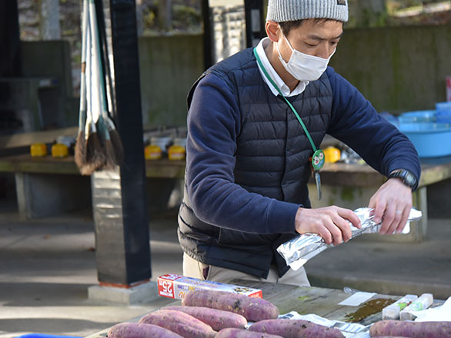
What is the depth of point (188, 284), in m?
2.711
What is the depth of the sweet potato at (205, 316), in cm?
235.2
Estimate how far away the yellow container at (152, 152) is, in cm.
848.4
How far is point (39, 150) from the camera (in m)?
8.938
